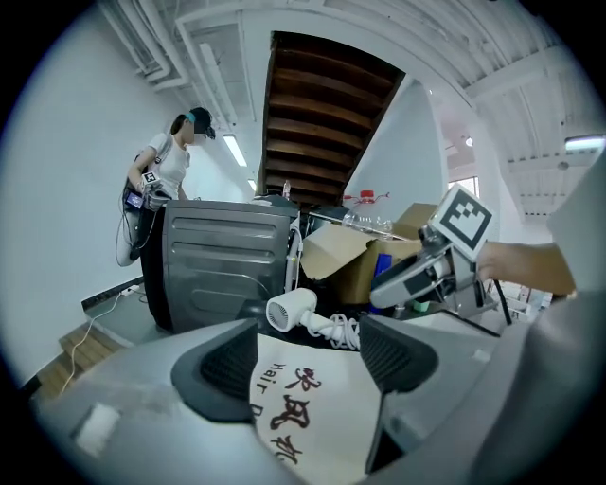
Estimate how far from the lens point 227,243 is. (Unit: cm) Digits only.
46.8
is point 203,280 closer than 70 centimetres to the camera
Yep.
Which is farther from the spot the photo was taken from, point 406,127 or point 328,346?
point 406,127
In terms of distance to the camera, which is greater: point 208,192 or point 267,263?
point 208,192
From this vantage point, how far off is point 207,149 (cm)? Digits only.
209.3
